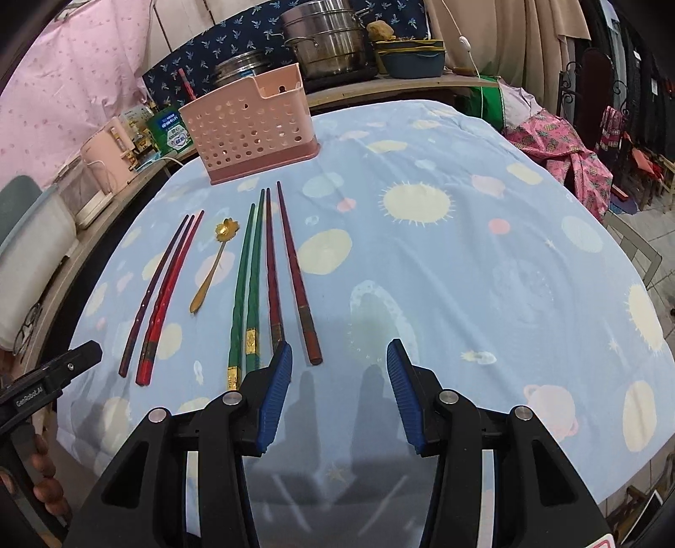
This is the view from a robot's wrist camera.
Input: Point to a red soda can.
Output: no red soda can in this image
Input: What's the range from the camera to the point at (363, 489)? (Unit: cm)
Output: 9.5 centimetres
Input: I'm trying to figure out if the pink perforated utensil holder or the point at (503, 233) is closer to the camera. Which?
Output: the point at (503, 233)
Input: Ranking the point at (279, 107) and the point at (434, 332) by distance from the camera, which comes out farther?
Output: the point at (279, 107)
